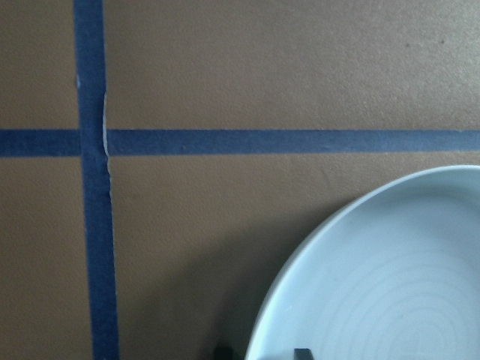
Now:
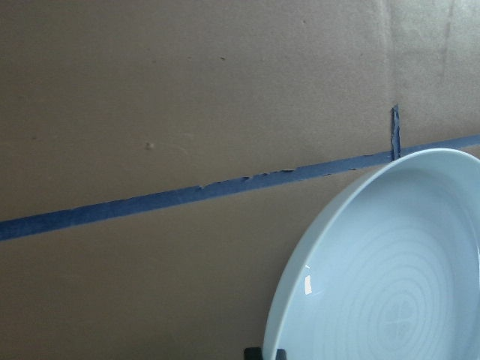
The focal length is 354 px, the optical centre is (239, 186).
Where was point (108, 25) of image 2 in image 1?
out of view
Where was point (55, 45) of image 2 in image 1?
out of view
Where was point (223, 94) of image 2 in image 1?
out of view
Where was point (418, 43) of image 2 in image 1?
out of view
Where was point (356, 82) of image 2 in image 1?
out of view
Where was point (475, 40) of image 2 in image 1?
out of view
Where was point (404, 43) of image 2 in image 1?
out of view
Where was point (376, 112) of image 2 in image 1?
out of view
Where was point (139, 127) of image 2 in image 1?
out of view
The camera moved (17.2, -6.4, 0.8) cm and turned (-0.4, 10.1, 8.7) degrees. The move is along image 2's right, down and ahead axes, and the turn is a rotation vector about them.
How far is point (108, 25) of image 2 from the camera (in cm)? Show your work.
In image 1: out of view, so can't triangulate
Estimated depth ~ 19.0 cm
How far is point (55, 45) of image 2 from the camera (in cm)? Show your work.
In image 1: out of view, so can't triangulate
Estimated depth ~ 18.0 cm
